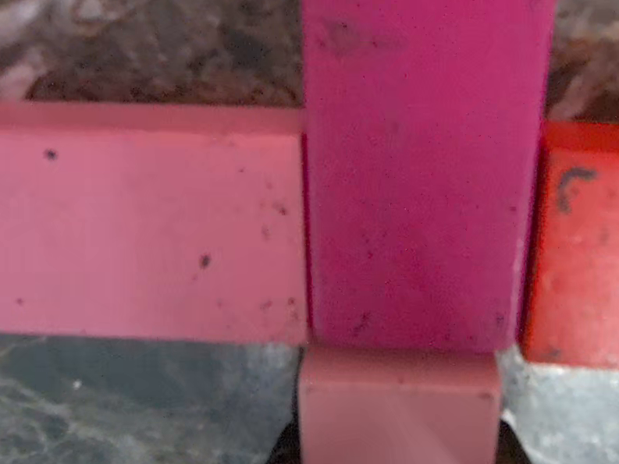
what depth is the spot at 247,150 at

6.7 centimeters.

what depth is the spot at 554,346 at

7.0 centimeters.

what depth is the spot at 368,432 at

7.8 centimeters.

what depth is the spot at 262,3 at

7.2 centimeters.

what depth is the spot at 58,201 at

7.4 centimeters.

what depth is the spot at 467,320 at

7.1 centimeters.

